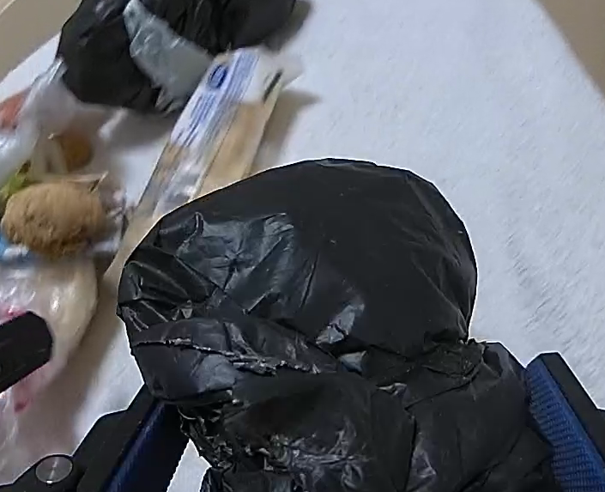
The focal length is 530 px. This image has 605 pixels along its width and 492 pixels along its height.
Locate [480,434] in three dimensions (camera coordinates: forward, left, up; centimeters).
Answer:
(8.6, -3.1, -3.4)

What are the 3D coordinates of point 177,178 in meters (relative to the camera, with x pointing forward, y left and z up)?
(0.215, 0.052, 0.028)

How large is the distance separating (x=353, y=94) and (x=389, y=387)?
0.189 metres

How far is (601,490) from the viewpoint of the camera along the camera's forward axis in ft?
0.212

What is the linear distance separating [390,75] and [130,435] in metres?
0.214

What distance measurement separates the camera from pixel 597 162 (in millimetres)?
179

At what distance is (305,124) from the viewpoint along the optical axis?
0.251 meters

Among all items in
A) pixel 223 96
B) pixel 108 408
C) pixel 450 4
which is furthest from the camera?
pixel 450 4

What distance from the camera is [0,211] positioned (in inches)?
8.44

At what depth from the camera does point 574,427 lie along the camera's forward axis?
78mm

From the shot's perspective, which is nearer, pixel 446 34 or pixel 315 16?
pixel 446 34

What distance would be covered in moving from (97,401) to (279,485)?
0.149 m

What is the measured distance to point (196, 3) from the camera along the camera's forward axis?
0.254 metres

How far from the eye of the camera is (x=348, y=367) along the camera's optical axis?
0.090 m

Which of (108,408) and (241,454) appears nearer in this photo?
(241,454)

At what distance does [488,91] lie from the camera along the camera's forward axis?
0.218 meters

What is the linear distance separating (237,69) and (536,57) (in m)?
0.140

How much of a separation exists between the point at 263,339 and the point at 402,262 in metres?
0.031

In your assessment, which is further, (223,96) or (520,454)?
(223,96)

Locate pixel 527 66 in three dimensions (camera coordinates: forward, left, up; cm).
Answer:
(21.4, -10.0, 8.1)

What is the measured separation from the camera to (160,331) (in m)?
0.093

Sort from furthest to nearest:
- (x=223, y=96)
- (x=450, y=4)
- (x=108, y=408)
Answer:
(x=450, y=4) → (x=223, y=96) → (x=108, y=408)

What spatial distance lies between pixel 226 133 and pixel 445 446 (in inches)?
6.82
